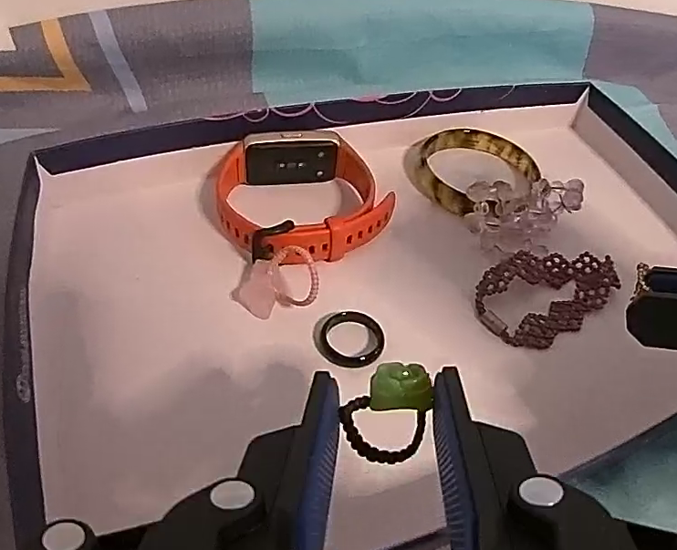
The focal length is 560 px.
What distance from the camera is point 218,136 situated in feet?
0.775

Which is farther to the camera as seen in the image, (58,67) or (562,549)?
(58,67)

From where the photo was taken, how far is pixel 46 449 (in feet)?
0.471

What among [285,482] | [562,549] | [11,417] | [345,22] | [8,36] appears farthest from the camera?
[345,22]

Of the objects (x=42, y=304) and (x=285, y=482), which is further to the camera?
(x=42, y=304)

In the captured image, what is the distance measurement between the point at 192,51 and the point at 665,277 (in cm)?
26.9

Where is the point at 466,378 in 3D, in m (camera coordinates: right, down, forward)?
(0.044, 0.036, 0.188)

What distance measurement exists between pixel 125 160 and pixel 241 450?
13.6 cm

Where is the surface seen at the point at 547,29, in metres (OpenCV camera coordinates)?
(0.148, -0.175, 0.354)

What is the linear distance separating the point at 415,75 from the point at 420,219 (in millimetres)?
151

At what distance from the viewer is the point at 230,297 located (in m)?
0.204

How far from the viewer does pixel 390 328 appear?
200 millimetres

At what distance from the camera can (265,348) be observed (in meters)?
0.190

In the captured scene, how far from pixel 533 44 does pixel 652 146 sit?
0.464 ft

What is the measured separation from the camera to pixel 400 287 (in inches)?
8.38

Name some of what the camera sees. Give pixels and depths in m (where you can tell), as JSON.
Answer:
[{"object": "green carved stone", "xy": [398, 389], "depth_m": 0.126}, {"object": "glossy black ring", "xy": [348, 339]}, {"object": "orange rubber watch", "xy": [298, 202], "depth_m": 0.241}, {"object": "shallow white tray", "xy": [159, 432], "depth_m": 0.166}, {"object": "amber bangle", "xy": [466, 171]}]

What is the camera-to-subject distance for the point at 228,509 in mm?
79

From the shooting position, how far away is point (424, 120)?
0.270 m
